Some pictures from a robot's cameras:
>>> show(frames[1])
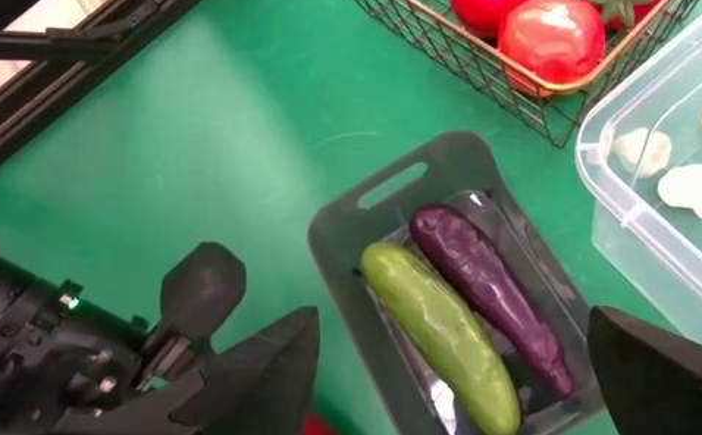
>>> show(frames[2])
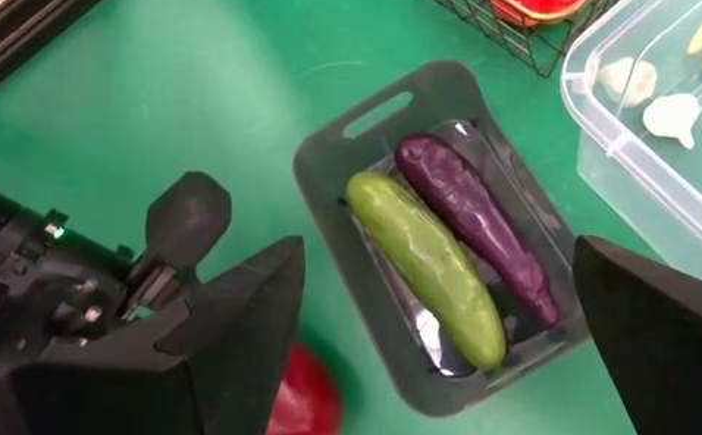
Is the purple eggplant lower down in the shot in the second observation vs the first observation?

No

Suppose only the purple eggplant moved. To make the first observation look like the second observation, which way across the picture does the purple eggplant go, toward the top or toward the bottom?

Toward the top

